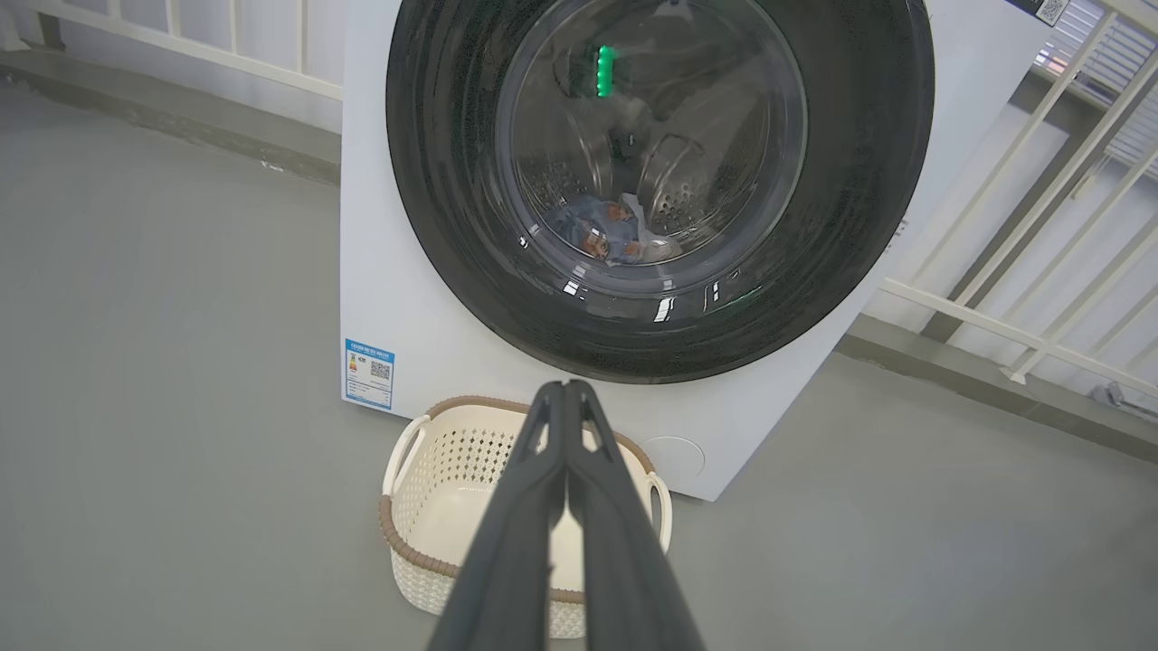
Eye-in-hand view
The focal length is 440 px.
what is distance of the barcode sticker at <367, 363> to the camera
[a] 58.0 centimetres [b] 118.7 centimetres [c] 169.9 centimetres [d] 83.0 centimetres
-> [a]
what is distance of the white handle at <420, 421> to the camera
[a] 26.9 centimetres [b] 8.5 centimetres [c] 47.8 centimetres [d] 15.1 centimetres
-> [c]
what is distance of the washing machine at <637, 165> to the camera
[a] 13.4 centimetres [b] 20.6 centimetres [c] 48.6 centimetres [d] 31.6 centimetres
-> [c]
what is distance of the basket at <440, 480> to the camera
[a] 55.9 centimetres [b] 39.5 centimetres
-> [a]
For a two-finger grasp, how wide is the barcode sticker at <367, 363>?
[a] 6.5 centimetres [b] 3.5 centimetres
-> [a]
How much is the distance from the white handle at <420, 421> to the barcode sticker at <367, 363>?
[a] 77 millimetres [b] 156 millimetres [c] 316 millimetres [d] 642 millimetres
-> [b]
